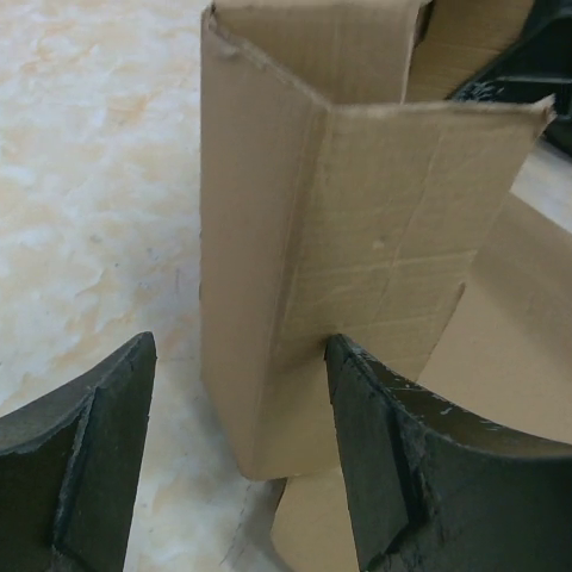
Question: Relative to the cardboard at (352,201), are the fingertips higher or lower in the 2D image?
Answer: In the 2D image, the fingertips appear lower than the cardboard at (352,201).

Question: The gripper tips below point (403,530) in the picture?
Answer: No.

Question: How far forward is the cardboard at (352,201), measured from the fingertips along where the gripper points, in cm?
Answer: 1.1 cm ahead.

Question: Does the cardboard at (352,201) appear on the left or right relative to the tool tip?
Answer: Right!

